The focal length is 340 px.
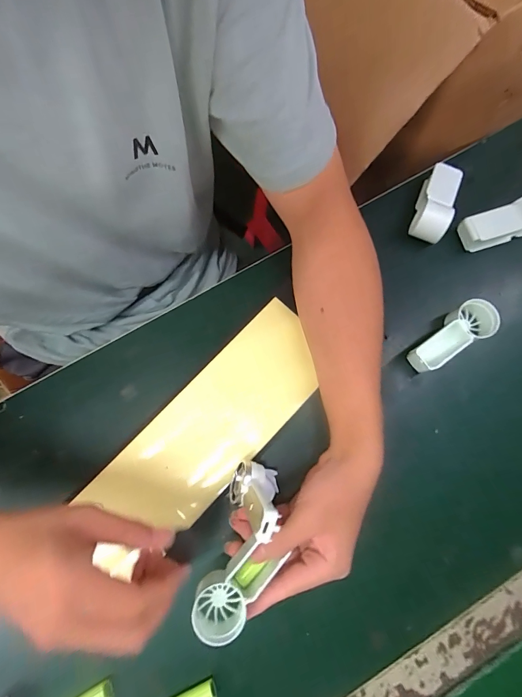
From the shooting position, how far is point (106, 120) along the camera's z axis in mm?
222

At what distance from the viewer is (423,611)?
314 millimetres

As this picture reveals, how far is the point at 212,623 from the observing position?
0.916 ft

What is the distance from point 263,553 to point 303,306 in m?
0.224

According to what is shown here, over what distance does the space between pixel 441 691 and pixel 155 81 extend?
21.26 inches

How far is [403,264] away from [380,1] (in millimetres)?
246

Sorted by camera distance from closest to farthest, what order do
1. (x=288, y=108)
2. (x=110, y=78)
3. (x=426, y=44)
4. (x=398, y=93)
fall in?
1. (x=110, y=78)
2. (x=288, y=108)
3. (x=426, y=44)
4. (x=398, y=93)

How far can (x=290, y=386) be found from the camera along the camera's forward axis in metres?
0.361

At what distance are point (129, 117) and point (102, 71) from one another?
0.110 feet

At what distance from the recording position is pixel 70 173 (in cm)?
23.6

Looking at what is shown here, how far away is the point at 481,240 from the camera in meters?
0.364

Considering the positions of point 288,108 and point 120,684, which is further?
point 120,684

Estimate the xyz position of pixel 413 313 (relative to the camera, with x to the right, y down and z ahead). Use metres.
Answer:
(0.173, -0.040, 0.383)

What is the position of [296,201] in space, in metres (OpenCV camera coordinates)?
(0.033, -0.137, 0.315)

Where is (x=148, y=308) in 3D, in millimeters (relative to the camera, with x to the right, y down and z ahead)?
(-150, -53, 454)

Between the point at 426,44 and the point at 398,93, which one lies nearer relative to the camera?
the point at 426,44

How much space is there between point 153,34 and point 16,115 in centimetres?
9.0

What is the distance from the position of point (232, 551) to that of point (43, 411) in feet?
0.781

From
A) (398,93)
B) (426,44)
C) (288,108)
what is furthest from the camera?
(398,93)

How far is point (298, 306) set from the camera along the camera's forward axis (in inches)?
13.89

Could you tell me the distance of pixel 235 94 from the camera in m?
0.229

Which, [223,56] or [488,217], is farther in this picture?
[488,217]

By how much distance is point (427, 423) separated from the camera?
1.154ft
